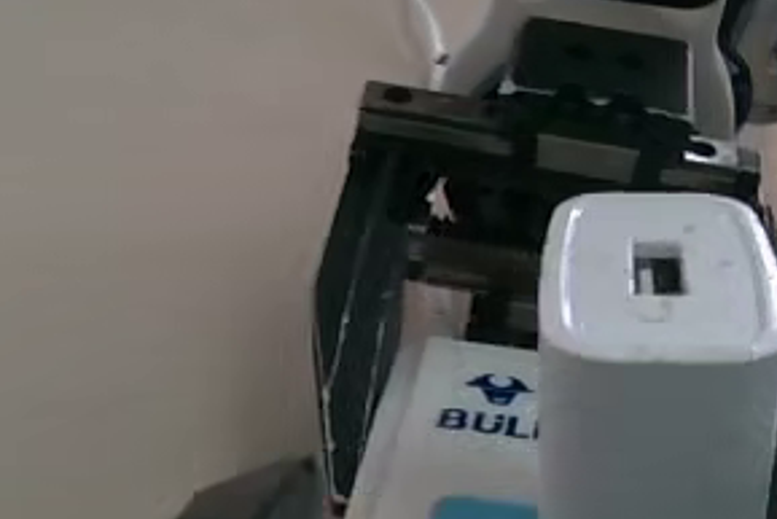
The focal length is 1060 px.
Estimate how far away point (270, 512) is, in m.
0.089
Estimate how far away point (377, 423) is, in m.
0.158
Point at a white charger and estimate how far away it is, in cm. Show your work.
Pixel: (662, 294)
Edge pixels: (541, 456), (772, 460)
Size in the image = √((772 - 541)² + (460 - 456)²) = 231 px
Physical size ≈ 2.0 cm
Depth = focal length × physical size / size in the image = 1060 × 2.0 / 231 = 9.2 cm
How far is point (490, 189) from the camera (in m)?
0.205
